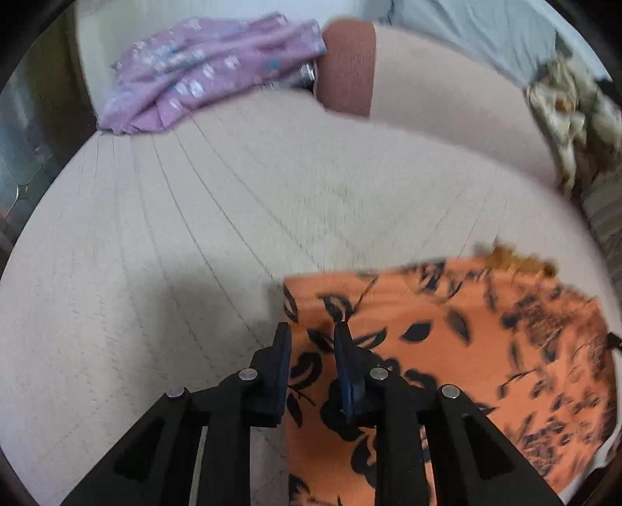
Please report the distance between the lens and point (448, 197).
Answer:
25.5 cm
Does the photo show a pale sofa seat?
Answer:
Yes
